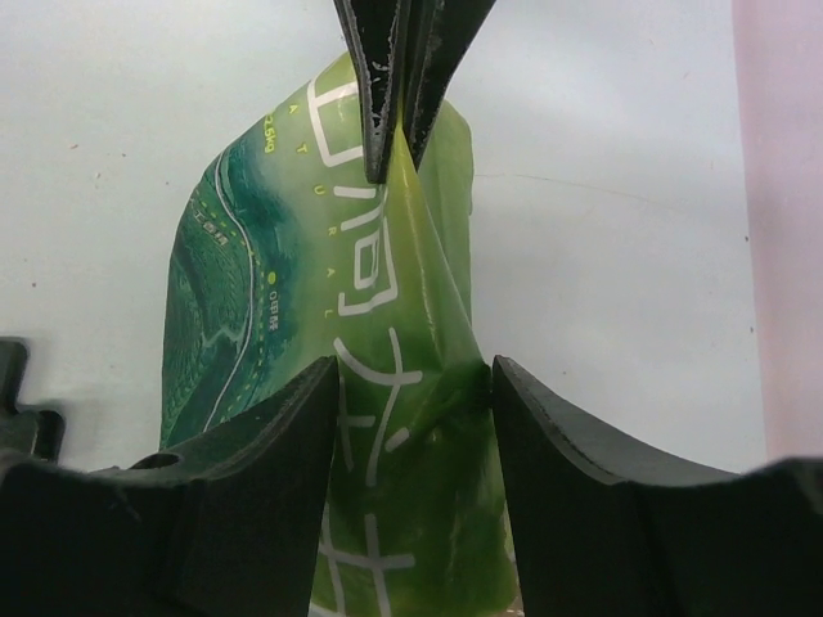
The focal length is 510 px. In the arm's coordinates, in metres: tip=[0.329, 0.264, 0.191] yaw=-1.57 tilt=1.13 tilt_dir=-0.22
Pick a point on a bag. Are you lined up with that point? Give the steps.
Bag: pixel (304, 262)
Going straight down, the gripper lands at: (413, 368)
Error right in the picture ≈ -0.026 m
Error up in the picture ≈ 0.039 m
Picture right, in the arm's axes = (cos(yaw), sin(yaw)) = (cos(-1.57), sin(-1.57)) = (0.001, -1.000)
Picture up, in the arm's axes = (-sin(yaw), cos(yaw)) = (1.000, 0.001)
Move = error right × picture right + error up × picture up = -0.026 × (0.001, -1.000) + 0.039 × (1.000, 0.001) = (0.039, 0.026) m
New position = tip + move = (0.329, 0.264) + (0.039, 0.026) = (0.368, 0.290) m
Length of the move = √(0.039² + 0.026²) = 0.047 m
Lined up (within 0.02 m)? 0.047 ≥ 0.02, so no
